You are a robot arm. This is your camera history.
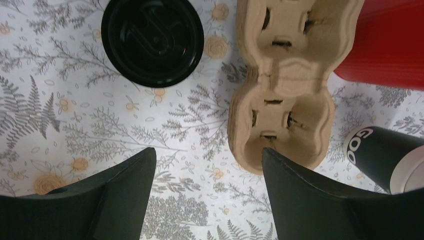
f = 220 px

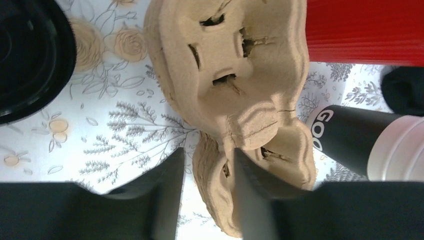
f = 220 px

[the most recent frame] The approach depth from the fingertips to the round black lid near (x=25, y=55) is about 1 inch.
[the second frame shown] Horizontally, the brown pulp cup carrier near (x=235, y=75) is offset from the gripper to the right.
